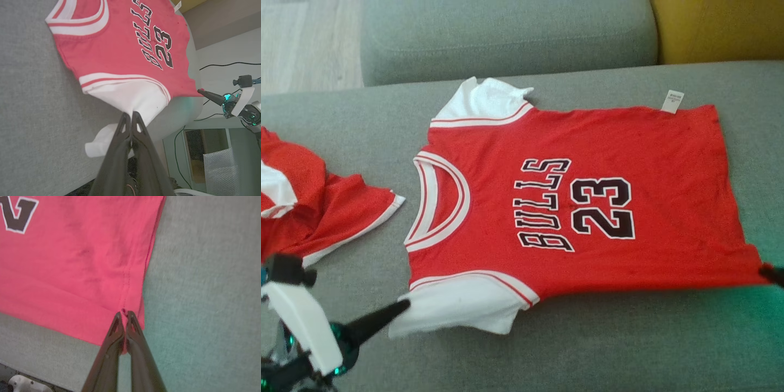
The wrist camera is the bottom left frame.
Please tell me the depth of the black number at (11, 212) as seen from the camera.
0.157 m
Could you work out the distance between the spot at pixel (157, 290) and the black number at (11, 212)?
0.199 m
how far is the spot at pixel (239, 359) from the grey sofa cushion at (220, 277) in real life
0.082 m
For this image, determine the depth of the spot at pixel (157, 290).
0.140 m
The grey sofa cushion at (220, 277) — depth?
0.136 m
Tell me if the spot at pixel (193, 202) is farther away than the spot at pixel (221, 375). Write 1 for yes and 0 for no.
1
